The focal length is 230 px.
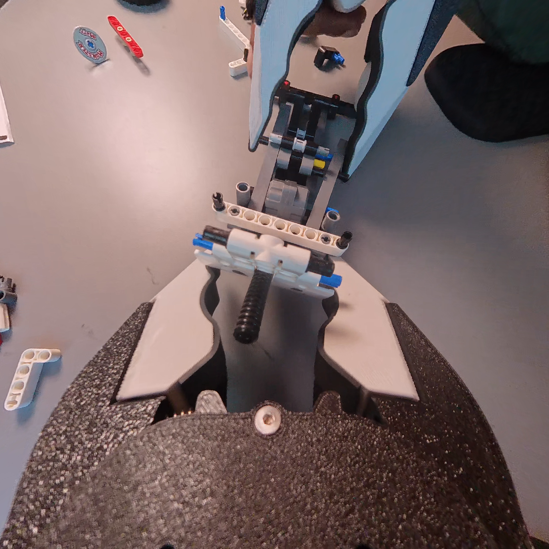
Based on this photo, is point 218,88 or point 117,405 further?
point 218,88

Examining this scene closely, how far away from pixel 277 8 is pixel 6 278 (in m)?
0.229

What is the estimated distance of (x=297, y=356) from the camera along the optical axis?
157 mm

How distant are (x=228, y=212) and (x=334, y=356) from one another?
0.083 meters

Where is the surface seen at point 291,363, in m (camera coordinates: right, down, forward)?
(0.011, 0.060, 0.155)

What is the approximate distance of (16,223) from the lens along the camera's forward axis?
16.1cm

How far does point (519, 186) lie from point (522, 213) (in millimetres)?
33

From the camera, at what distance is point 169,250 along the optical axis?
169 mm

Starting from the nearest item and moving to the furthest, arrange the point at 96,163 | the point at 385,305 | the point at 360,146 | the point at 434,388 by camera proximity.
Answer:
the point at 434,388, the point at 385,305, the point at 360,146, the point at 96,163

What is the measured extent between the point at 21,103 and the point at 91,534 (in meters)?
0.298

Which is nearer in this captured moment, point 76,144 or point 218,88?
point 76,144

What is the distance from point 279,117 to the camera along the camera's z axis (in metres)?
0.165

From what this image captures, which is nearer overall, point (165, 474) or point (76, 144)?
point (165, 474)

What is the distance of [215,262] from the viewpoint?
0.106 meters

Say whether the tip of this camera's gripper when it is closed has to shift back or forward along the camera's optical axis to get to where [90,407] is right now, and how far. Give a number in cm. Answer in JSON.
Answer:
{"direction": "back", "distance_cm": 9.5}

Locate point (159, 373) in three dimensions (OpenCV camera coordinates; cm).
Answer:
(-3.3, 2.8, 6.6)

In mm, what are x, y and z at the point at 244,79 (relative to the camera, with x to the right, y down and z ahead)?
(-30, -194, 230)

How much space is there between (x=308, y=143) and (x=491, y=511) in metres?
0.168

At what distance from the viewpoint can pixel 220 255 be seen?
0.099 metres

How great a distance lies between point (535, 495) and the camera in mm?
148

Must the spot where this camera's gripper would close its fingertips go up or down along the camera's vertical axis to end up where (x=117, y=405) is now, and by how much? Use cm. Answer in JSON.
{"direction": "down", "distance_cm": 4.8}

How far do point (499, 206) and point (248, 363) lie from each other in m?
0.271

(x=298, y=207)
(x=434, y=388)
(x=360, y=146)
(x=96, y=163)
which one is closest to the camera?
(x=434, y=388)

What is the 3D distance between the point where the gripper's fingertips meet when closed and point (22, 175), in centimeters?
19.8

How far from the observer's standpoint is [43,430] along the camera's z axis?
0.115 metres

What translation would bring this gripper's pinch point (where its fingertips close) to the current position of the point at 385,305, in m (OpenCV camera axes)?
(0.044, 0.027, -0.061)

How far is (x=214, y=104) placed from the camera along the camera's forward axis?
216 millimetres
